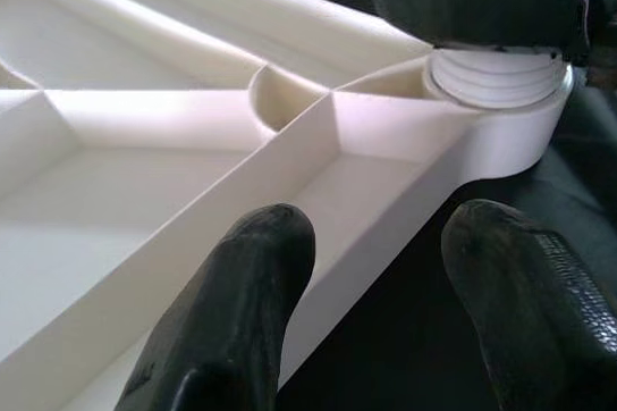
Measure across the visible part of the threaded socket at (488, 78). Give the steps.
True size ≈ 4.6 cm
Edge pixels: (429, 77), (561, 81)
Size in pixels = √((561 - 429)² + (81 - 77)²) = 132 px
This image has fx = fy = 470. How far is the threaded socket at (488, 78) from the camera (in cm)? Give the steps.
Distance = focal length × true size / size in pixels = 470 × 4.6 / 132 = 16.4 cm
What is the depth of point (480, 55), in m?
0.153
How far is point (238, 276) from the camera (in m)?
0.067
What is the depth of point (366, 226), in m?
0.145
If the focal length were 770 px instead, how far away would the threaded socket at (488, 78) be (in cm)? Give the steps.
Distance = focal length × true size / size in pixels = 770 × 4.6 / 132 = 26.8 cm
